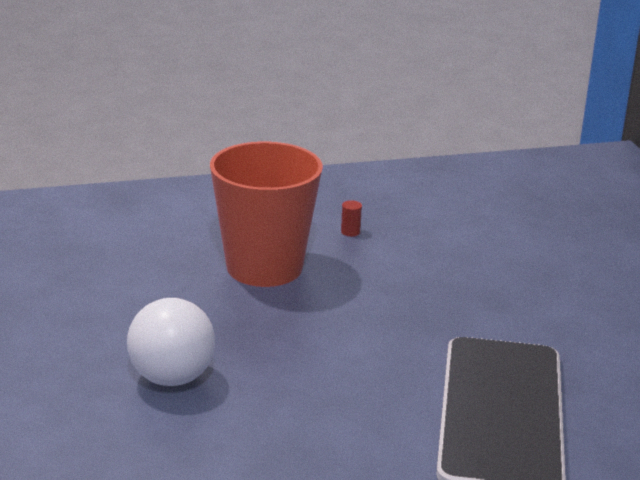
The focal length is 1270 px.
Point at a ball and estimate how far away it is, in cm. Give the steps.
Position in the image: (171, 342)
Endpoints: (127, 342), (214, 342)
Apparent size = 214 - 127 = 87 px
Real size ≈ 5.5 cm
Distance from the camera = focal length · real size / apparent size = 1270 · 5.5 / 87 = 80.3 cm
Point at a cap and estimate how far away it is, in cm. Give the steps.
Position in the image: (351, 218)
Endpoints: (350, 236), (352, 200)
Apparent size = √((352 - 350)² + (236 - 200)²) = 36 px
Real size ≈ 2.9 cm
Distance from the camera = focal length · real size / apparent size = 1270 · 2.9 / 36 = 102.3 cm
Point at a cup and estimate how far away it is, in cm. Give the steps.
Position in the image: (265, 214)
Endpoints: (266, 142), (266, 286)
Apparent size = 286 - 142 = 144 px
Real size ≈ 11.0 cm
Distance from the camera = focal length · real size / apparent size = 1270 · 11.0 / 144 = 97.0 cm
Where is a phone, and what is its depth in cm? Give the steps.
Position in the image: (501, 412)
Endpoints: (443, 408), (561, 408)
Apparent size = 561 - 443 = 118 px
Real size ≈ 7.6 cm
Distance from the camera = focal length · real size / apparent size = 1270 · 7.6 / 118 = 81.8 cm
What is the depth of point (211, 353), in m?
0.816
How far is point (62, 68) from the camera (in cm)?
351.5
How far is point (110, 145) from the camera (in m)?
3.079
